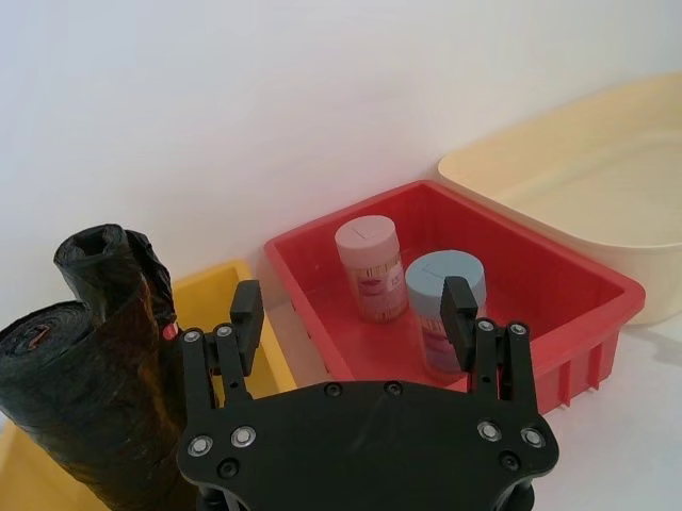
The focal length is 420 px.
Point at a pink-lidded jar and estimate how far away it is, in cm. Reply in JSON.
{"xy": [368, 245], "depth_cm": 33.1}
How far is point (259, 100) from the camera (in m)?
0.362
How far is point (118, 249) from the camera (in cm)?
23.9
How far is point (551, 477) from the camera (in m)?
0.235
